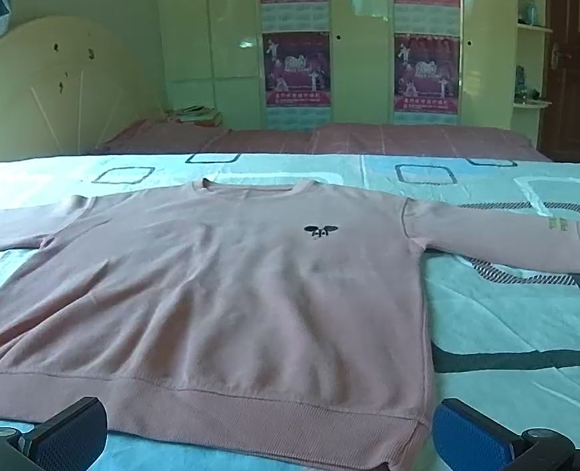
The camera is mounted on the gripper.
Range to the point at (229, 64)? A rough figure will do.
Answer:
approx. 9 feet
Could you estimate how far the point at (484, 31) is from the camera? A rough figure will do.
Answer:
approx. 8 feet
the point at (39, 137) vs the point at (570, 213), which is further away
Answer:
the point at (39, 137)
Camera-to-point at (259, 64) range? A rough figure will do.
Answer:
approx. 9 feet
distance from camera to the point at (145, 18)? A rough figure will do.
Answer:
approx. 8 feet
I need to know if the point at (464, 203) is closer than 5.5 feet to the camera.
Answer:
yep
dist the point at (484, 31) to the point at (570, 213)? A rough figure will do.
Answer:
approx. 8 feet
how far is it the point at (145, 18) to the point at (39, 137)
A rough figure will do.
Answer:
approx. 4 feet
